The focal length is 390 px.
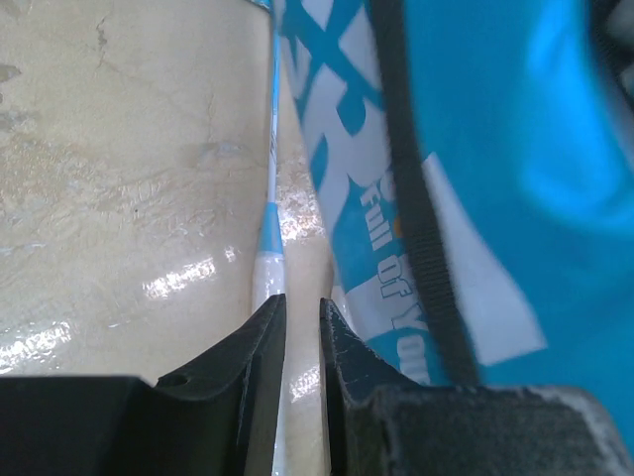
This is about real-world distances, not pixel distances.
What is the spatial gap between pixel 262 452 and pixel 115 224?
9.78 inches

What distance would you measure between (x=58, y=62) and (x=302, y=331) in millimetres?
283

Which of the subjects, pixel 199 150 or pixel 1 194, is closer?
pixel 1 194

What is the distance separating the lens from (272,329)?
0.111 m

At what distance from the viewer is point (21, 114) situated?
0.276 metres

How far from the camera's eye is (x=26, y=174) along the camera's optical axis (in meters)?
0.268

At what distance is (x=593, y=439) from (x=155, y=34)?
39.5 centimetres

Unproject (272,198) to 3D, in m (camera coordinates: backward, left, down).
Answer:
(-0.324, 0.042, -0.036)

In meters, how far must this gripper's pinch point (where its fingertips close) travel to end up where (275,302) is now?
0.017

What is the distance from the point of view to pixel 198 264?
298mm

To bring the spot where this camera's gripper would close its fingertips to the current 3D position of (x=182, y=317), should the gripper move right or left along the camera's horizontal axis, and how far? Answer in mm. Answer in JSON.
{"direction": "left", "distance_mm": 96}

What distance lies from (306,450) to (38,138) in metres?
0.304

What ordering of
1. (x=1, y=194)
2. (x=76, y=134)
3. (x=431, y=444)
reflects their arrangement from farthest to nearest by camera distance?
1. (x=76, y=134)
2. (x=1, y=194)
3. (x=431, y=444)

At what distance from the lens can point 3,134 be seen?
10.55 inches

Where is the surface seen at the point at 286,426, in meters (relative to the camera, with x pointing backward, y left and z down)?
(-0.292, 0.028, 0.141)

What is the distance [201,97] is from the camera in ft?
1.094

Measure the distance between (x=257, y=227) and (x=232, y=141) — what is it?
79mm

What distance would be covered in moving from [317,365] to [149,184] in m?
0.195

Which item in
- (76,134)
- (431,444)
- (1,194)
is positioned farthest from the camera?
(76,134)

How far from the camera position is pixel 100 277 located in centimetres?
27.0

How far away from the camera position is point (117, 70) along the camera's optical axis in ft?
1.018

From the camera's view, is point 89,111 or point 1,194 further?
point 89,111

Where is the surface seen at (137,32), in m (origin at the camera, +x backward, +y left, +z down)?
(-0.325, 0.158, -0.178)

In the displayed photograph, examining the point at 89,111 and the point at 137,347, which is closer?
the point at 137,347

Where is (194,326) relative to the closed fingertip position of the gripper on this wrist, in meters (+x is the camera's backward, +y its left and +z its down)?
(-0.138, 0.087, 0.039)

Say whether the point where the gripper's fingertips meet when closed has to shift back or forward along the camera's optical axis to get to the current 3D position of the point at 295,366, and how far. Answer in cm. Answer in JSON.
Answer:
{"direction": "forward", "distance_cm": 15.7}

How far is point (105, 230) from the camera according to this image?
0.278 meters
